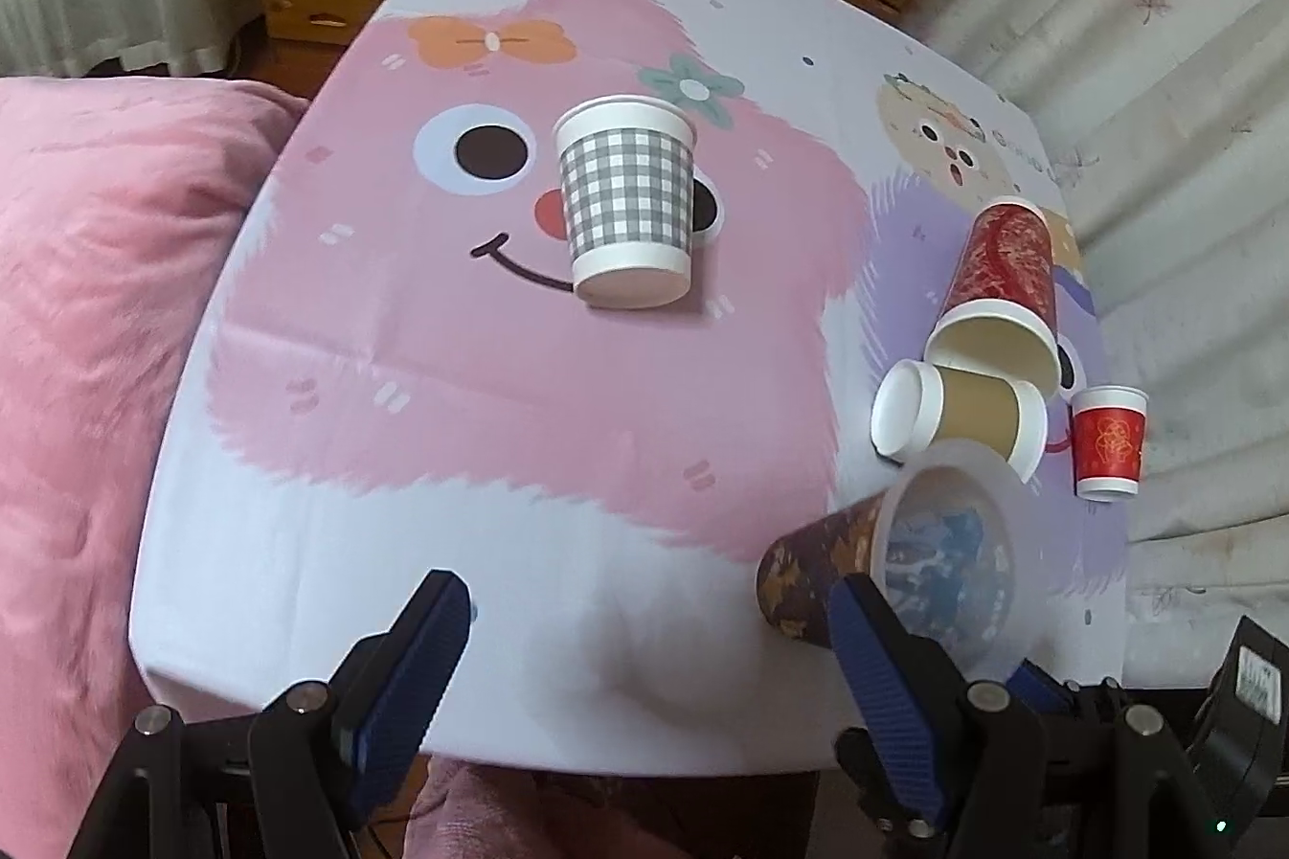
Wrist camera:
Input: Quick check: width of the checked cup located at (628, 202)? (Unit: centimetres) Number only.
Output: 6.6
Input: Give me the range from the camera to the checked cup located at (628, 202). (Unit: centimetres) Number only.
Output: 26.6
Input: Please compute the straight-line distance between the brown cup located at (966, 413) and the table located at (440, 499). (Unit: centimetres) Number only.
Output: 28.9
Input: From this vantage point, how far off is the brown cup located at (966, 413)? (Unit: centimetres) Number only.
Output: 30.8
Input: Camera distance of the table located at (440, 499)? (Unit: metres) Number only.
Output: 0.263
